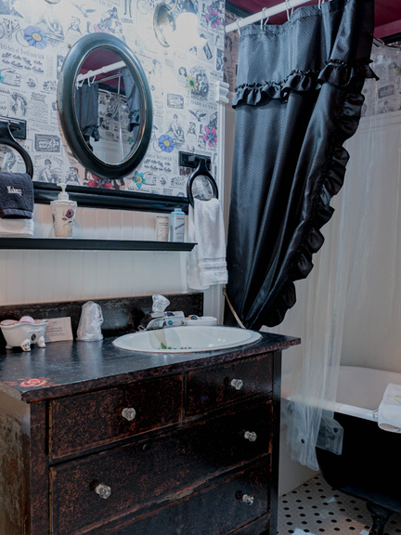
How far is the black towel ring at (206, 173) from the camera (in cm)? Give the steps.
Edges: (193, 161), (193, 205)
Real size ≈ 20.2 cm
Apparent size = 205 − 161 = 44 px
Focal length ≈ 480 px
Depth = focal length × real size / apparent size = 480 × 20.2 / 44 = 220.4 cm
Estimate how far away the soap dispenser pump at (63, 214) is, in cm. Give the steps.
Edges: (63, 183), (63, 238)
Real size ≈ 18.8 cm
Apparent size = 238 − 183 = 55 px
Depth = focal length × real size / apparent size = 480 × 18.8 / 55 = 164.1 cm
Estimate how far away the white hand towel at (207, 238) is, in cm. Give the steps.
Edges: (208, 199), (207, 288)
Real size ≈ 39.0 cm
Apparent size = √((208 − 207)² + (288 − 199)²) = 89 px
Depth = focal length × real size / apparent size = 480 × 39.0 / 89 = 210.3 cm
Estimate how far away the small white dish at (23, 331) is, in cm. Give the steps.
Edges: (0, 325), (47, 325)
Real size ≈ 15.3 cm
Apparent size = 47 − 0 = 47 px
Depth = focal length × real size / apparent size = 480 × 15.3 / 47 = 156.3 cm
